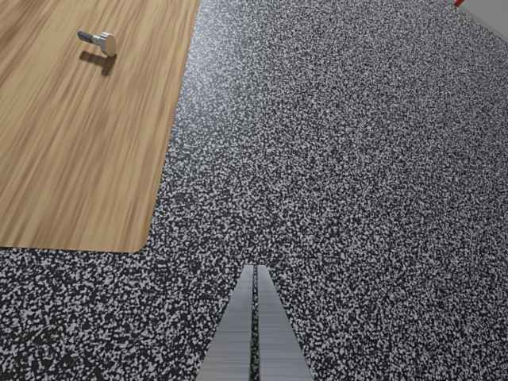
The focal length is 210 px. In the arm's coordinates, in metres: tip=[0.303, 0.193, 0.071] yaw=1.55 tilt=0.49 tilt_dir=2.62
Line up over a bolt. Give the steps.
Bolt: at (102, 41)
Spot straight below the gripper: (250, 268)
Gap right in the picture ≈ -0.147 m
Gap up in the picture ≈ 0.193 m
Picture right, in the arm's axes = (cos(yaw), sin(yaw)) = (cos(1.55), sin(1.55)) = (0.021, 1.000)
Picture up, in the arm's axes = (-sin(yaw), cos(yaw)) = (-1.000, 0.021)
Move = gap right × picture right + gap up × picture up = -0.147 × (0.021, 1.000) + 0.193 × (-1.000, 0.021) = (-0.196, -0.143) m
New position = tip + move = (0.303, 0.193) + (-0.196, -0.143) = (0.107, 0.050) m
Distance to move = √((-0.196)² + (-0.143)²) = 0.243 m
Lined up to begin with (within 0.02 m)? 0.243 ≥ 0.02, so no
